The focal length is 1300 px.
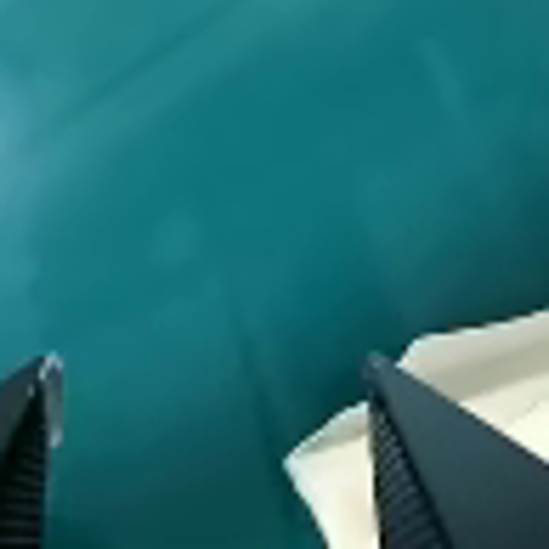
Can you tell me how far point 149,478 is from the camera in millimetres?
411

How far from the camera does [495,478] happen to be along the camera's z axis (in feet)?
0.45

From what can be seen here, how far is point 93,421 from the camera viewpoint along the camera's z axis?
43.2 centimetres

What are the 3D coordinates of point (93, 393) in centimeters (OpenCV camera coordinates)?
(-6.1, 4.0, 43.5)

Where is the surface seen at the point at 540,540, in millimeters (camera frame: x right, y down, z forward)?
(24, 24, 123)

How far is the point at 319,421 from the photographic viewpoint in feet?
1.25

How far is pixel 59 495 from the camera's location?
431 mm

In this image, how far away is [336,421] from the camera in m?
0.36

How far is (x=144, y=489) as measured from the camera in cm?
41.1

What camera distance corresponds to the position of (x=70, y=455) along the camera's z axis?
434 millimetres

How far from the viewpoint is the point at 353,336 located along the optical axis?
382 millimetres
